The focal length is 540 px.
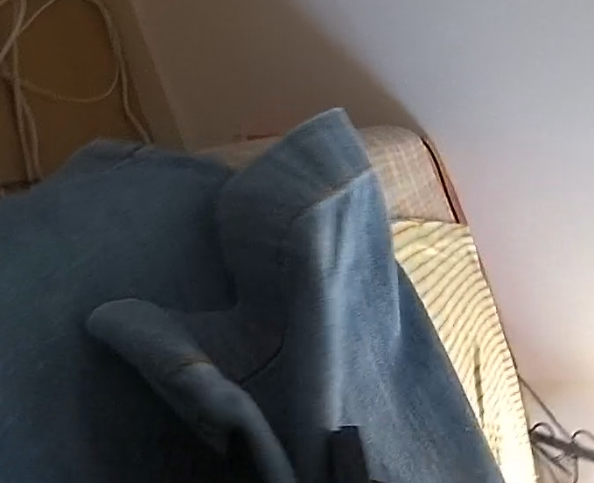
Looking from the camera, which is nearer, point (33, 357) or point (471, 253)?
point (33, 357)

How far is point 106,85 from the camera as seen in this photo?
25.55 inches

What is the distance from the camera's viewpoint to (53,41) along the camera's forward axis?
588 mm

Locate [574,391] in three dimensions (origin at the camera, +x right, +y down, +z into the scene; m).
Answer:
(0.330, 0.170, 0.557)

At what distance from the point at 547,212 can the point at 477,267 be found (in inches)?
4.70

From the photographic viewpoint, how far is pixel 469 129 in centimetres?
54.1

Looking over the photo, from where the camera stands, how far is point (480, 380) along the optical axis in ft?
1.286

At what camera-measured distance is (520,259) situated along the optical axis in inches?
21.75

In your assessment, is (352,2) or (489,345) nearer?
(489,345)

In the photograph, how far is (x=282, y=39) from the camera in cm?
60.2

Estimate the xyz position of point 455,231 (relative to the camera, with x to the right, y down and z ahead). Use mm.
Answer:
(140, -11, 462)

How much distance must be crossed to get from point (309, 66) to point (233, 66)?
10.1cm

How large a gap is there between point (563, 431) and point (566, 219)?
0.265 meters

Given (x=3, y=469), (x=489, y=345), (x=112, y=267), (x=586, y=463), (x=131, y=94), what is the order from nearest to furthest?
1. (x=3, y=469)
2. (x=112, y=267)
3. (x=489, y=345)
4. (x=586, y=463)
5. (x=131, y=94)

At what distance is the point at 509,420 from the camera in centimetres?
43.3

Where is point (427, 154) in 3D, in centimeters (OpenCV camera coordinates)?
(11.7, -8.0, 47.2)

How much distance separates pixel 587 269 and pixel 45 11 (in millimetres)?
711

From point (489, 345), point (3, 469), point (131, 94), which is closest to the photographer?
point (3, 469)

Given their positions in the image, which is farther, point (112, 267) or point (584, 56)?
point (584, 56)

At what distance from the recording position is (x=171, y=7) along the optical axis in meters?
0.650

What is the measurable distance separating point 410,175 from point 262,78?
294 mm

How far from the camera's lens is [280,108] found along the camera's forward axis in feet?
2.063

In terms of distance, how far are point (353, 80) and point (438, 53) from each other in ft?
0.329
